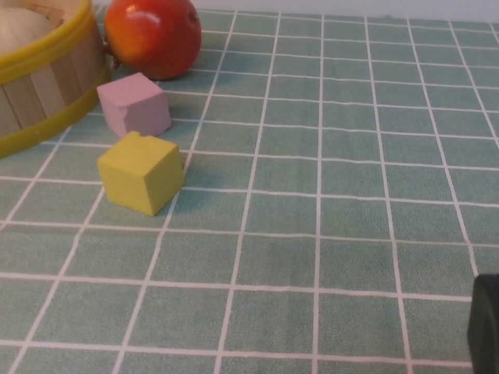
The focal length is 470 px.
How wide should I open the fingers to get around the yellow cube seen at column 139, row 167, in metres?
around 0.055 metres
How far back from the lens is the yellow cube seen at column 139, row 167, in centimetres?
around 29.0 centimetres
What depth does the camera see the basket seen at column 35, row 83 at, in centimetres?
around 33.3 centimetres
